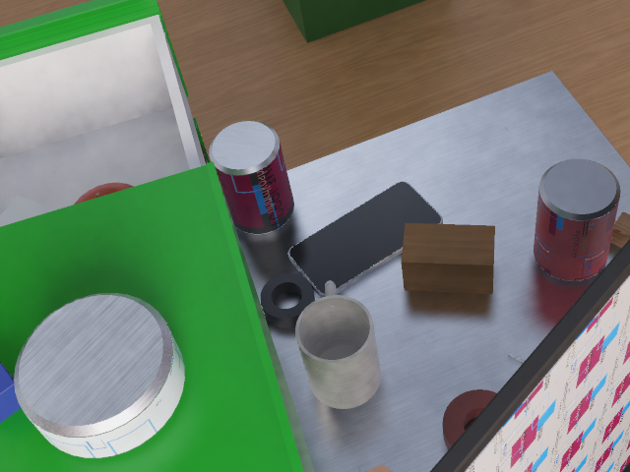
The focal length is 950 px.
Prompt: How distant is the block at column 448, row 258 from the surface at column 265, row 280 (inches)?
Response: About 7.9 inches.

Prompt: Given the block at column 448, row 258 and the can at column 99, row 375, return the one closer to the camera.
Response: The can.

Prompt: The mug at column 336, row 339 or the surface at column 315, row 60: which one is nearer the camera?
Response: The mug at column 336, row 339.

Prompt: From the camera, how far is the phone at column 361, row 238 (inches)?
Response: About 40.0 inches.

